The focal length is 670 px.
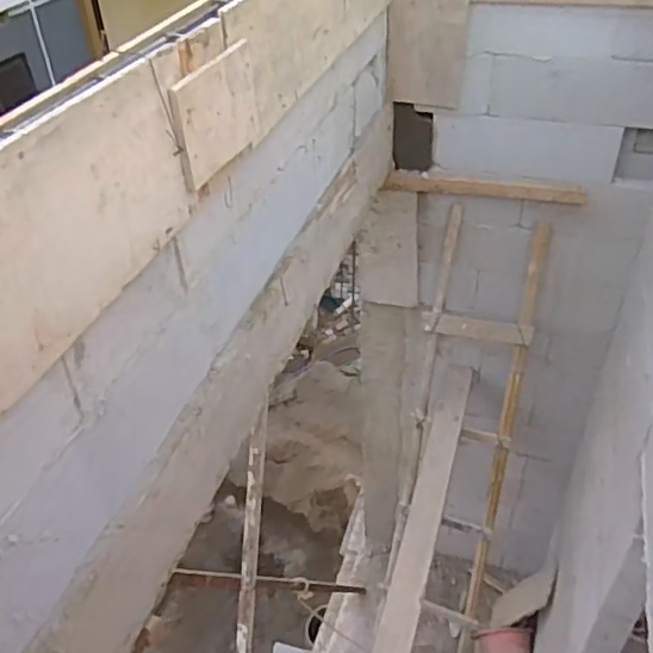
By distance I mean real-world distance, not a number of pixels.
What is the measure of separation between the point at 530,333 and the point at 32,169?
1933mm

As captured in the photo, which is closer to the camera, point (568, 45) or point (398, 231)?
point (568, 45)

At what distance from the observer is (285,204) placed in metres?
1.412

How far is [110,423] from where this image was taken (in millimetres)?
920

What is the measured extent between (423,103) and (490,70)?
0.714ft

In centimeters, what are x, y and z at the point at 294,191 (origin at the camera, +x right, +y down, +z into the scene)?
(-6.9, -29.6, 146.1)

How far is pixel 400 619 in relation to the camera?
1986mm

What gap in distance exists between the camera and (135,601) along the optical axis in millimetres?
1050

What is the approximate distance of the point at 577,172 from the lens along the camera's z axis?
2.093 metres

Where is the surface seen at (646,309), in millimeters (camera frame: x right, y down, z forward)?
(897, -48, 1872)

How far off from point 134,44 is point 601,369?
6.746 ft

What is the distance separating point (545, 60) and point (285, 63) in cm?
102.6

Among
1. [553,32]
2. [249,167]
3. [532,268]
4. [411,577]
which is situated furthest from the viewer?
[532,268]

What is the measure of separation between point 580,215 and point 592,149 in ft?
0.717

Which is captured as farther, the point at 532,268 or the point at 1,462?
the point at 532,268

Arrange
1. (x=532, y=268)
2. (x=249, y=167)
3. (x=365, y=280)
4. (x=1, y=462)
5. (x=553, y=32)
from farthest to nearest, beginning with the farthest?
1. (x=365, y=280)
2. (x=532, y=268)
3. (x=553, y=32)
4. (x=249, y=167)
5. (x=1, y=462)

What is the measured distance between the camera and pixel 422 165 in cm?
217.2

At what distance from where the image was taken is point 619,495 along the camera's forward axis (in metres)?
1.743

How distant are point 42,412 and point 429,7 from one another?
1.612m

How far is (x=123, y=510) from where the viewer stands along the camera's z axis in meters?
0.972

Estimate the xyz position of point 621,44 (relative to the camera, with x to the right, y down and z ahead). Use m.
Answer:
(0.807, -0.771, 1.828)

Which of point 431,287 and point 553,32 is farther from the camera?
point 431,287

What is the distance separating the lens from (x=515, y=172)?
2124mm
